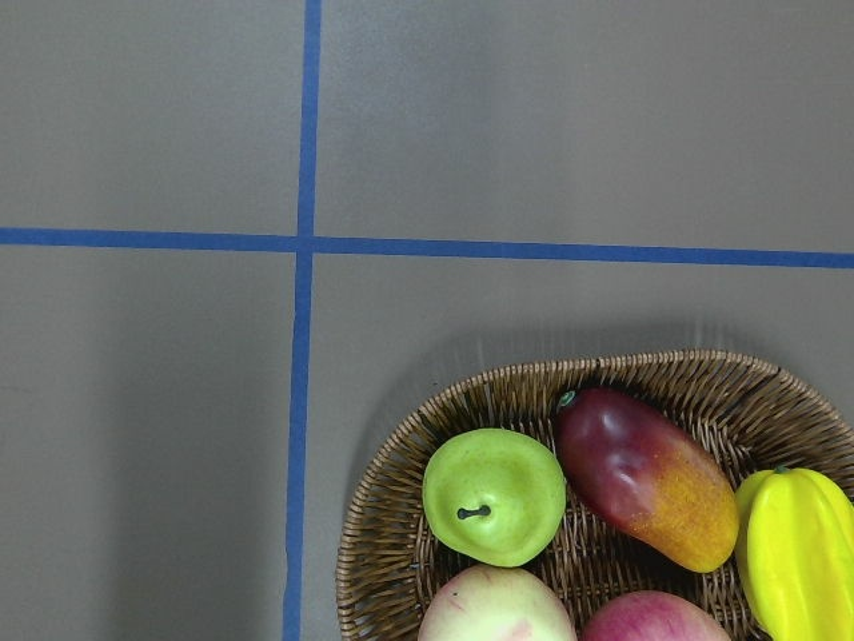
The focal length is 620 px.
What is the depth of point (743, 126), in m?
0.40
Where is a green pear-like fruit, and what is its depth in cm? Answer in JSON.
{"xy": [494, 498], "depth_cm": 30.1}
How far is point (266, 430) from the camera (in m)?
0.36
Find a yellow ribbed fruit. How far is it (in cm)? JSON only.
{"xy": [794, 553], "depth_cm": 31.4}
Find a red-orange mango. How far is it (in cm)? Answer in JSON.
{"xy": [647, 473], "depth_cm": 31.3}
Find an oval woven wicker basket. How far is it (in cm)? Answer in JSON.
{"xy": [388, 496], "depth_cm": 34.3}
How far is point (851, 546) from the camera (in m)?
0.31
